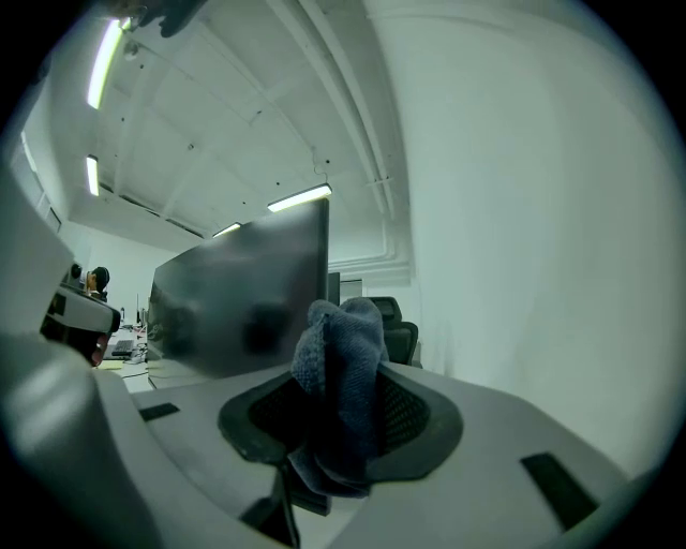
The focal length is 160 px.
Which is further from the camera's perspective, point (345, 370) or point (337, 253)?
point (337, 253)

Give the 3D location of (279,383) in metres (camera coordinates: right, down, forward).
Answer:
(-0.033, 0.054, 0.072)

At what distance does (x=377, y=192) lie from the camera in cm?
229.6

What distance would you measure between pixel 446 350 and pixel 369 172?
2166 mm

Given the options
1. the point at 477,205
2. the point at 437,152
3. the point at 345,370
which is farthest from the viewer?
the point at 437,152

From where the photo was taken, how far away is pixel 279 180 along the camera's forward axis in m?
2.680

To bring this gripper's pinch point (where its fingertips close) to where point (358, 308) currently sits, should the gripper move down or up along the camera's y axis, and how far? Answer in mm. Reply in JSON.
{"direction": "up", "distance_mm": 34}

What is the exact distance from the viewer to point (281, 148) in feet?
6.635

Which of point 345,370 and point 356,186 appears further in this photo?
point 356,186

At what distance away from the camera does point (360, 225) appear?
3.437m

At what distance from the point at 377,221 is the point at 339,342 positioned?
11.504 feet

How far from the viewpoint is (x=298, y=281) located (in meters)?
0.142

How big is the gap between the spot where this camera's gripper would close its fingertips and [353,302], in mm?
40

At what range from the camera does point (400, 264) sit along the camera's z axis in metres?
3.133

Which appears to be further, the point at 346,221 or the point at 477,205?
the point at 346,221

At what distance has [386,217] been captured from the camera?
297.9cm

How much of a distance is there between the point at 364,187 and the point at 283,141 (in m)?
1.628

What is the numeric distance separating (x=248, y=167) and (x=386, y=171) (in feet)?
7.671

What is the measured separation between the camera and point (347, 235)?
3543mm

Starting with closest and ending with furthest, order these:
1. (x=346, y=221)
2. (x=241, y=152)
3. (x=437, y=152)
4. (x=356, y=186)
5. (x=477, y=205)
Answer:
(x=477, y=205)
(x=437, y=152)
(x=241, y=152)
(x=356, y=186)
(x=346, y=221)

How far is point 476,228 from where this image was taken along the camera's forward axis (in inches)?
13.29

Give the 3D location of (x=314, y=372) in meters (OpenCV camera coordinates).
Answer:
(-0.014, 0.049, 0.077)

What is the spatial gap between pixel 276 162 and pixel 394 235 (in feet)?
8.395

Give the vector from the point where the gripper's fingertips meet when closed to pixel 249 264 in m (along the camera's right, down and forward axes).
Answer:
(-0.099, -0.070, 0.063)

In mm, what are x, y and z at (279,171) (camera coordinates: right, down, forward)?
(-1121, -1925, 2460)

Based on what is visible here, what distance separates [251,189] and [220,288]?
3631mm

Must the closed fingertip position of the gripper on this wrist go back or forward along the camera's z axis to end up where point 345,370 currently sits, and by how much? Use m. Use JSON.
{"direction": "back", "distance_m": 0.026}
